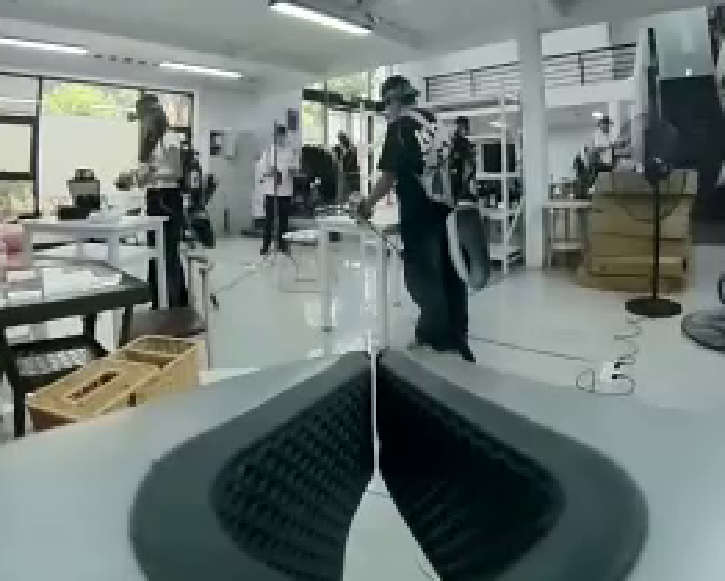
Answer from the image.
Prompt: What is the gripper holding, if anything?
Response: The gripper does not appear to be holding anything.

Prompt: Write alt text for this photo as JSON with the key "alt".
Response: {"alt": "Wrist-camera view past dark gripper fingers of people standing and working in a bright white room with tables and a fan."}

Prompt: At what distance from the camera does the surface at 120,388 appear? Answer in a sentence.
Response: Its depth is about 0.59m.

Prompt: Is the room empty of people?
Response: No, several people are there.

